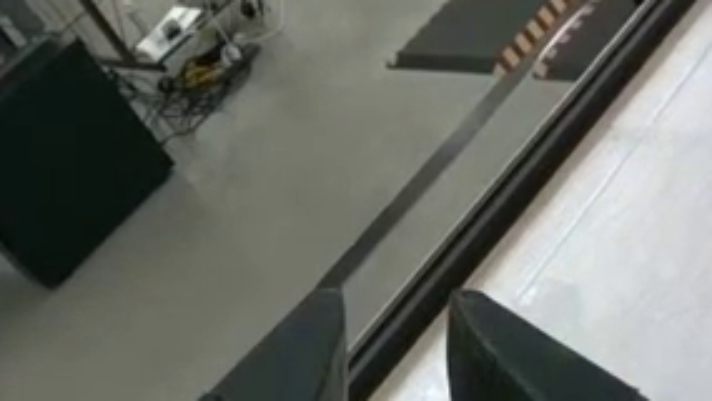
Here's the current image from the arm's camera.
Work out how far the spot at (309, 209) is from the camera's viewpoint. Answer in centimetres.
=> 218.5
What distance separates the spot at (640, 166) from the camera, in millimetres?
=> 560
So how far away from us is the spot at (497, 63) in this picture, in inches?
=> 89.3
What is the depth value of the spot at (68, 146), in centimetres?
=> 245.3
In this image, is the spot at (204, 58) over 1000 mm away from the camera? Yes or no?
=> Yes.
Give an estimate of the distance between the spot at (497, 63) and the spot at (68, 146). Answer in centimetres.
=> 130.2
